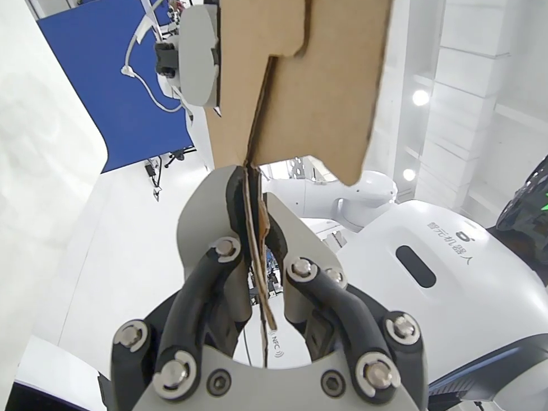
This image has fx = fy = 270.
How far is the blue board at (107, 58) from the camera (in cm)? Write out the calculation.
Real size: about 58.9 cm
Endpoints: (86, 4), (146, 158)
Apparent size = sqrt((146 - 86)^2 + (158 - 4)^2) = 165 px
Distance = focal length * real size / apparent size = 270 * 58.9 / 165 = 96.4 cm
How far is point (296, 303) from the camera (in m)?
0.09
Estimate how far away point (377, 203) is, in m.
0.56
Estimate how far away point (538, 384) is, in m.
0.29
